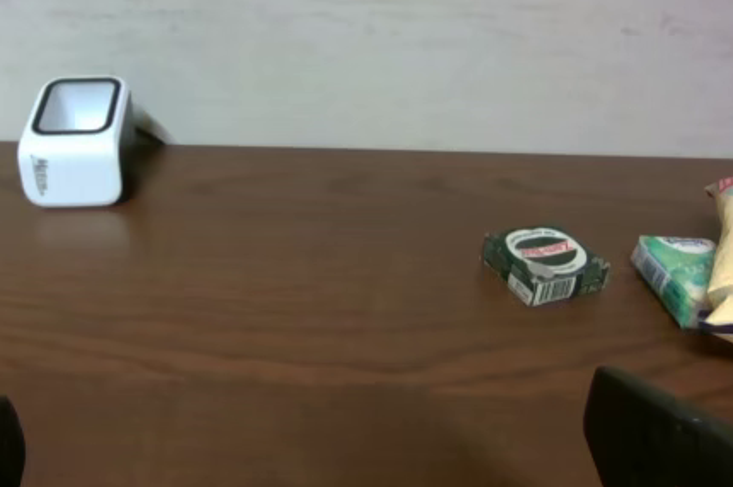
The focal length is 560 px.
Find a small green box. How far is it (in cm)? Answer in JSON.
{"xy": [549, 268], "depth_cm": 37.8}
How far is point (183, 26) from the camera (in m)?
0.546
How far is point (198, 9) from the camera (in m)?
0.536
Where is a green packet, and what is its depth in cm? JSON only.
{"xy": [674, 259], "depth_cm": 37.8}
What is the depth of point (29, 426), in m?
0.297
